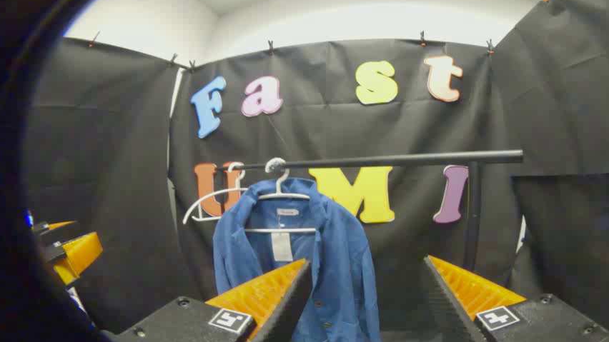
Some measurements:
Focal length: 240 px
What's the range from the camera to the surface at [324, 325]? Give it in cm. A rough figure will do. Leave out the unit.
53
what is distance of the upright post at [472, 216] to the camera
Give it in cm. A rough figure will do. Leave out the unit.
20
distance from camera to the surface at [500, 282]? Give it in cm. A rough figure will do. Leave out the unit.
65
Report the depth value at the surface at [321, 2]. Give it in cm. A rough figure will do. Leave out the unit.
129
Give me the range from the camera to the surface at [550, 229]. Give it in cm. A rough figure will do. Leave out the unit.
43
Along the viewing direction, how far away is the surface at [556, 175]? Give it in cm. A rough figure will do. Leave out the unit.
40
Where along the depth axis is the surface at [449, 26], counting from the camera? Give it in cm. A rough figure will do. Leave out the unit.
90
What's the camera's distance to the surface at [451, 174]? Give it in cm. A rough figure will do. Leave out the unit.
79
